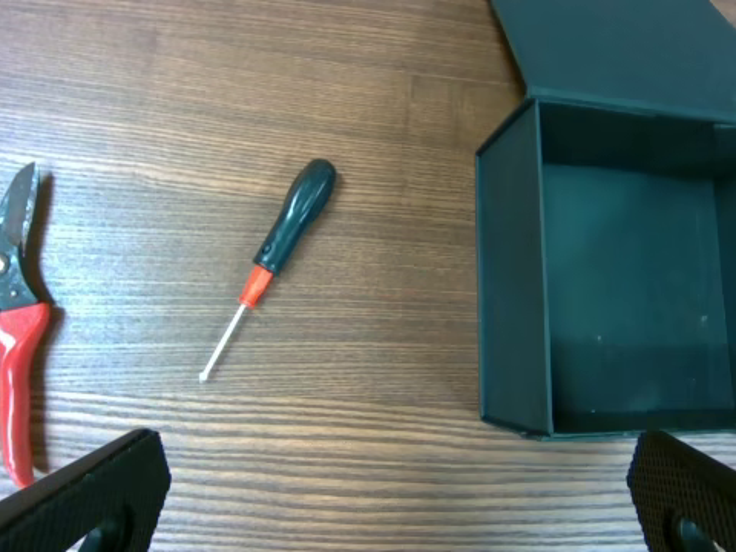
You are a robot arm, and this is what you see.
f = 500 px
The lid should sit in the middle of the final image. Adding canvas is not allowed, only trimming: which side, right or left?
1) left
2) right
1)
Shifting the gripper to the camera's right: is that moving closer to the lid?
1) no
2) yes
2)
